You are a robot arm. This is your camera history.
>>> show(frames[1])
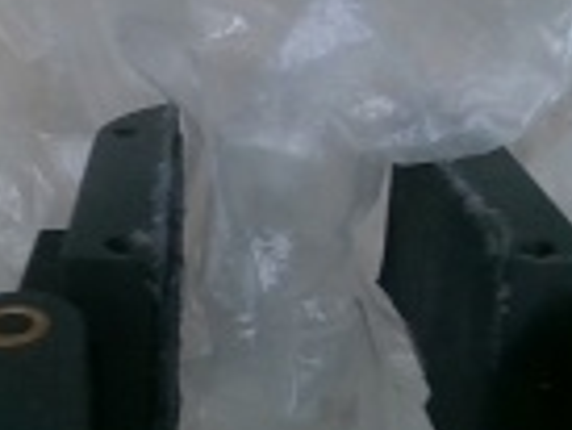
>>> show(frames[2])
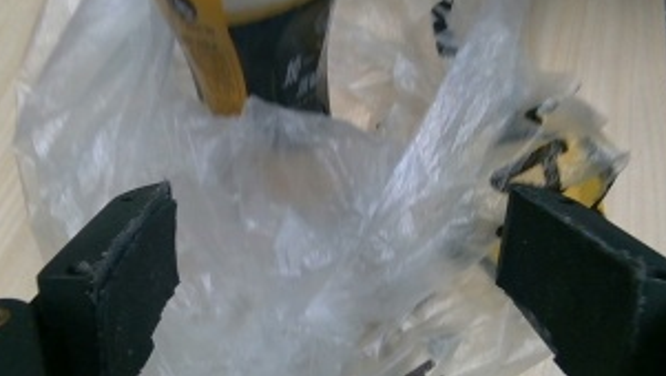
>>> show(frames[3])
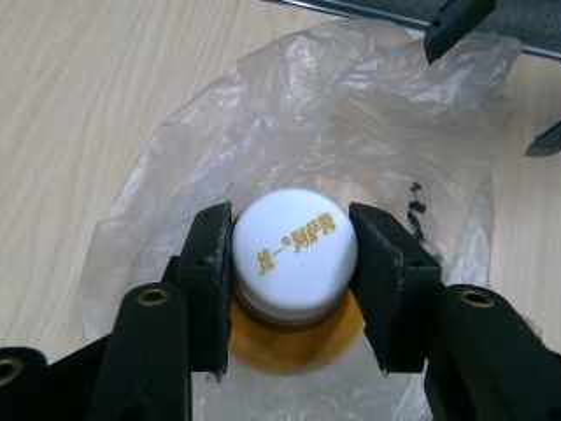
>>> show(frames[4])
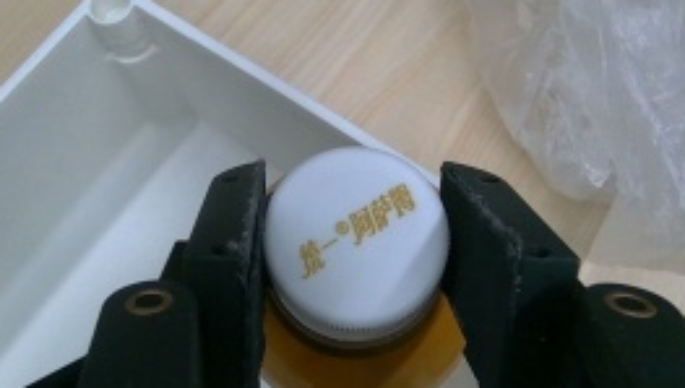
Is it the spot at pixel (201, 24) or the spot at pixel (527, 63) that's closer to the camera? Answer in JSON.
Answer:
{"result": "spot at pixel (527, 63)"}
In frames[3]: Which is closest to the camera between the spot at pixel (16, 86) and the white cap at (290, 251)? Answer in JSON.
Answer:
{"result": "white cap at (290, 251)"}
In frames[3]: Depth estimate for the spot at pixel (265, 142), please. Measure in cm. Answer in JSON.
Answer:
{"result_cm": 22.2}
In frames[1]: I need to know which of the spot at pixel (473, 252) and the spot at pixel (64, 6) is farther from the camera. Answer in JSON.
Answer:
{"result": "spot at pixel (64, 6)"}
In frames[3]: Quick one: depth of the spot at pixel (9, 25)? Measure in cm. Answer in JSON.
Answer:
{"result_cm": 32.4}
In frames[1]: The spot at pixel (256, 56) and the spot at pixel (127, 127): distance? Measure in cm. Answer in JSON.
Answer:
{"result_cm": 2.4}
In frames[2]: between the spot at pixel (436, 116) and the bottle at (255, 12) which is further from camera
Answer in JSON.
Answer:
{"result": "spot at pixel (436, 116)"}
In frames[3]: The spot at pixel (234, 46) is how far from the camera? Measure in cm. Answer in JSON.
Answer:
{"result_cm": 32.3}
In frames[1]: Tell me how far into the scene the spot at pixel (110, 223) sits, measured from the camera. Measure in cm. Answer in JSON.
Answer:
{"result_cm": 8.0}
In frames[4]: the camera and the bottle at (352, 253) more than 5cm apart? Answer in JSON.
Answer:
{"result": true}
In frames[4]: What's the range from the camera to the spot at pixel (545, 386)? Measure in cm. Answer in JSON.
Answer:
{"result_cm": 8.0}
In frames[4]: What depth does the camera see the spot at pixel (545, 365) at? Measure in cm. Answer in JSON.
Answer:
{"result_cm": 7.9}
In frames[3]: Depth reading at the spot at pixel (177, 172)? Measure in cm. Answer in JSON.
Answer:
{"result_cm": 22.0}
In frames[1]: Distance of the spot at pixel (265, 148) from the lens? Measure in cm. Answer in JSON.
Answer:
{"result_cm": 10.7}
